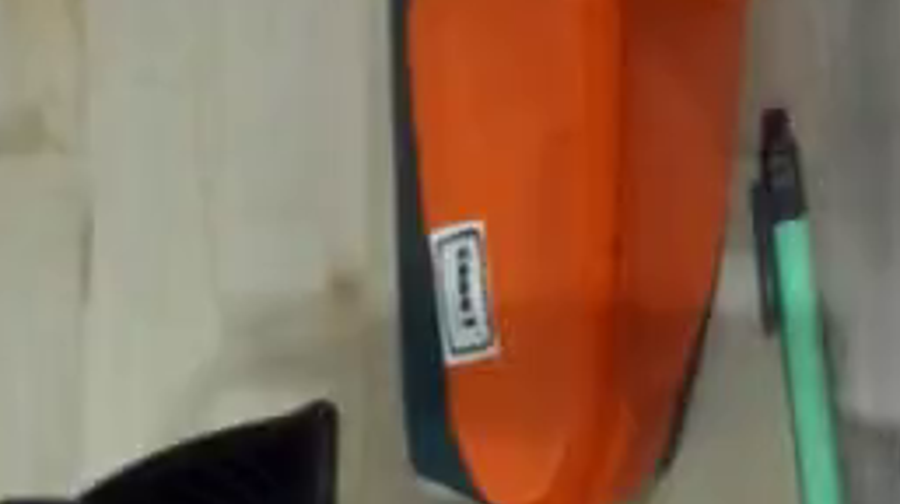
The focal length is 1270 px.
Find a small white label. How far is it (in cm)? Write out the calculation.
Location: (460, 243)
Edge pixels: (452, 224), (473, 362)
Size in the image = √((473 − 452)² + (362 − 224)²) = 140 px
True size ≈ 3.9 cm
Depth = focal length × true size / size in the image = 1270 × 3.9 / 140 = 35.4 cm
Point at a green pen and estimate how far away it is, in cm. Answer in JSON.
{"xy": [779, 190], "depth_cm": 37.1}
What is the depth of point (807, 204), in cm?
37.7
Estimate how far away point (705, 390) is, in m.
0.377
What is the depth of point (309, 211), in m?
0.402
